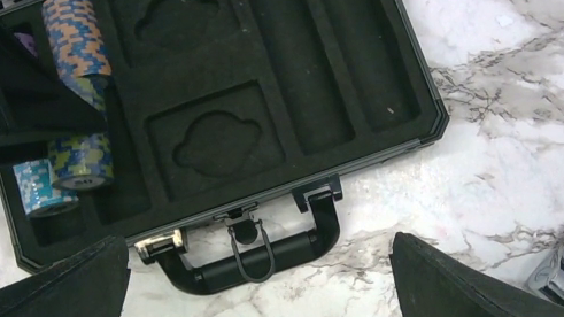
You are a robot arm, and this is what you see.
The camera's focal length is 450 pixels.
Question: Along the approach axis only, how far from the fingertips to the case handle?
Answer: about 98 millimeters

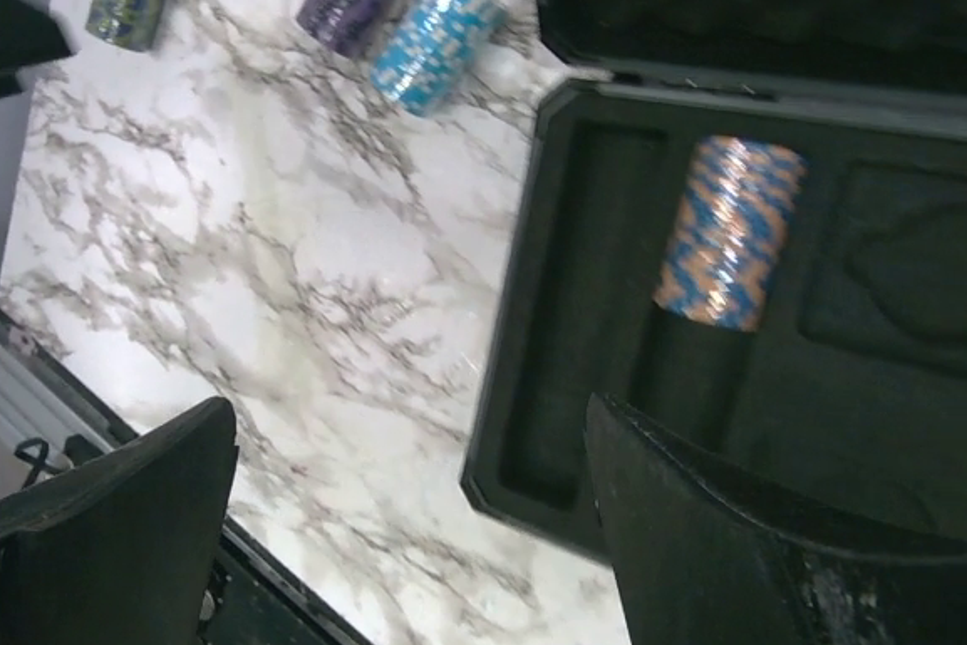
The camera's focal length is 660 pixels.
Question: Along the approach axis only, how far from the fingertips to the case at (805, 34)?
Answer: about 147 millimeters

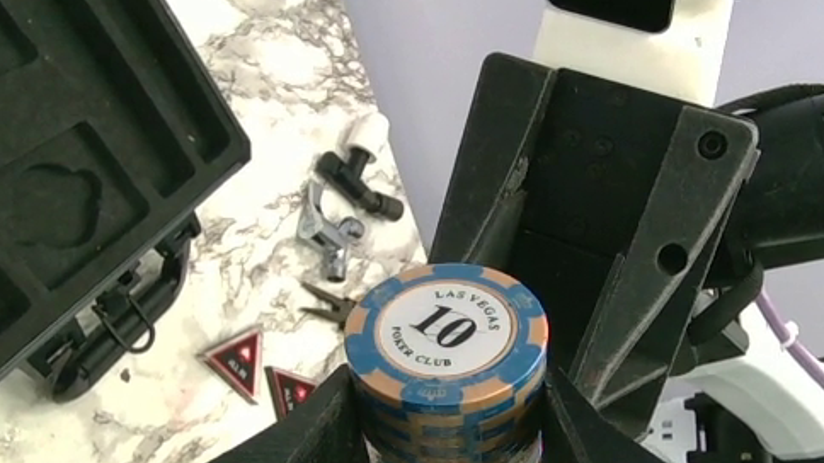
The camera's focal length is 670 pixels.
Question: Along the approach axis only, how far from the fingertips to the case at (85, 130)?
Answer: about 262 millimeters

